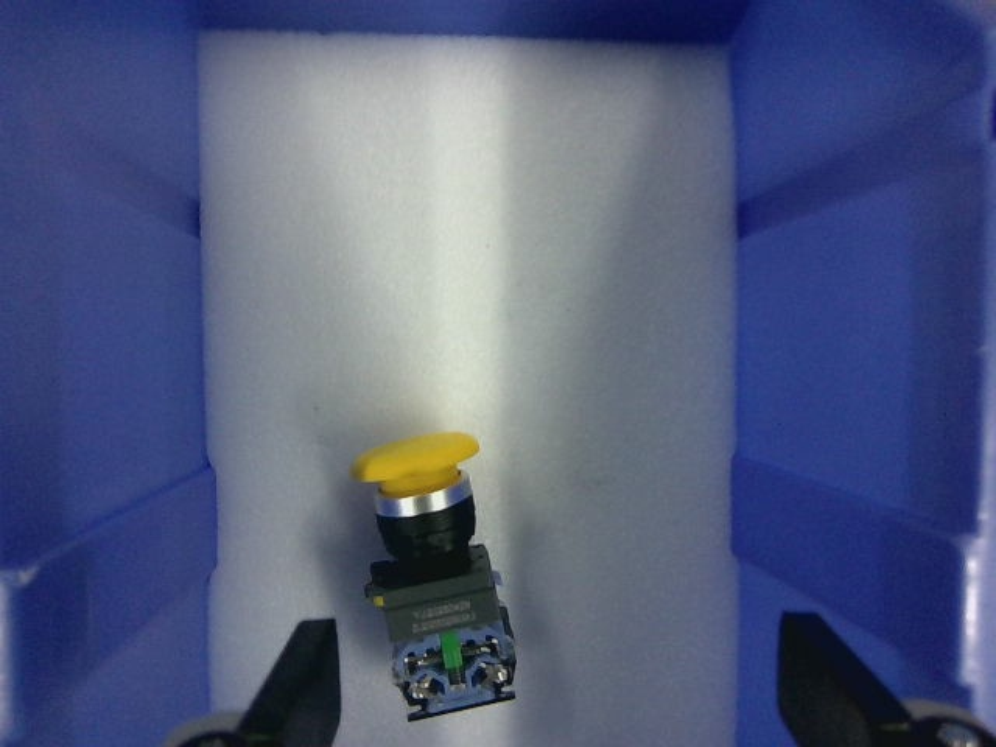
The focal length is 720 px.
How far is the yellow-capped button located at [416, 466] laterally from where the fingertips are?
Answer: left: 37mm
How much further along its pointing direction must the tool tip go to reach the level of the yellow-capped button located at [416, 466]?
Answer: 56mm
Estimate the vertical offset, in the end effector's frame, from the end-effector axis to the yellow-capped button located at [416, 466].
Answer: up: 24mm
